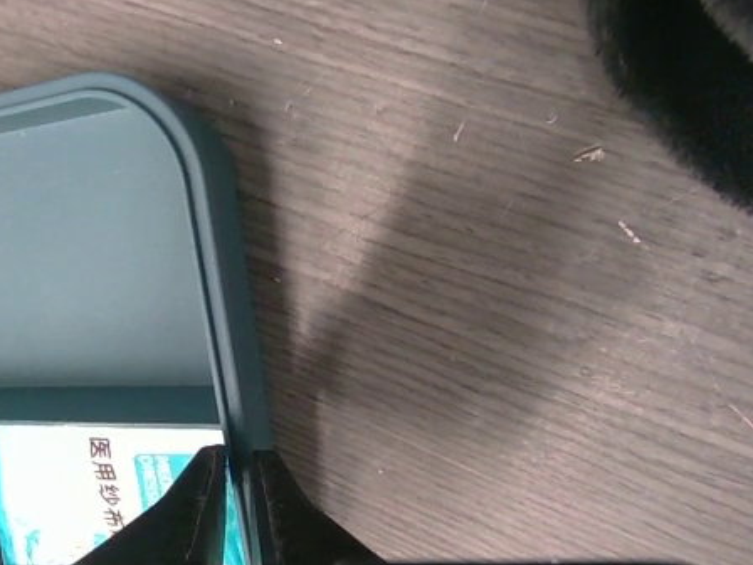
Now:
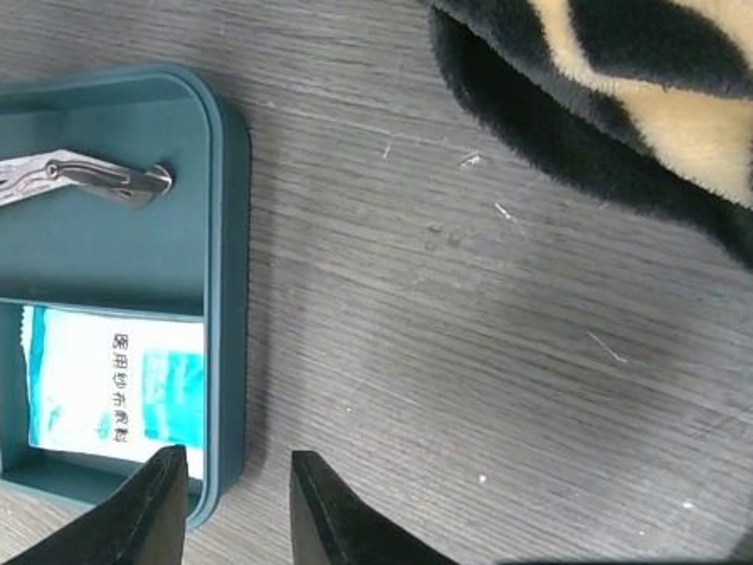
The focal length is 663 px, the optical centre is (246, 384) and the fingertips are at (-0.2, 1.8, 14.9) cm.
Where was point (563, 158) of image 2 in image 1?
[751, 171]
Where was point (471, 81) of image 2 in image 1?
[633, 47]
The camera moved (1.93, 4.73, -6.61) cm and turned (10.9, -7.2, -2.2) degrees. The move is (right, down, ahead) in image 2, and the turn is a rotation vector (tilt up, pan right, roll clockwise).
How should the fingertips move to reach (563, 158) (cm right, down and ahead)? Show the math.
Match in image 1: (751, 171)
Lens distortion: small
Without the rotation = (751, 171) rotated by (-10.9, 7.2, 2.2) degrees = (878, 310)
Shift in x = 878 - 563 = 315 px
Pixels from centre = 878 - 246 = 632 px
Depth = (focal length * move right - pixels from centre * move ahead) / shift = (663 * 1.93 - 632 * (-6.61)) / 315 = (1279.59 - (-4177.52)) / 315 = 5457.11 / 315 = 17.3 cm
Right of the camera ~ 8.4 cm
Down from the camera ~ -6.0 cm
Offset = (right, down, depth) - fingertips = (8.4, -6.0, 17.3) - (-0.2, 1.8, 14.9) = (8.6, -7.8, 2.4) cm
Between the fingers? no
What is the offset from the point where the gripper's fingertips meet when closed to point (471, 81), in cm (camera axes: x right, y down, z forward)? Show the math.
Match in image 1: (633, 47)
Lens distortion: small
Without the rotation = (633, 47) rotated by (-10.9, 7.2, 2.2) degrees = (730, 189)
Shift in x = 730 - 471 = 259 px
Pixels from centre = 730 - 246 = 484 px
Depth = (focal length * move right - pixels from centre * move ahead) / shift = (663 * 1.93 - 484 * (-6.61)) / 259 = (1279.59 - (-3199.24)) / 259 = 4478.83 / 259 = 17.3 cm
Right of the camera = (x - centre x) * depth / focal length = (471 - 246) * 17.3 / 663 = 5.9 cm
Down from the camera = (y - centre y) * depth / focal length = (81 - 384) * 17.3 / 663 = -7.9 cm
Offset = (right, down, depth) - fingertips = (5.9, -7.9, 17.3) - (-0.2, 1.8, 14.9) = (6.1, -9.7, 2.4) cm
Between the fingers? no
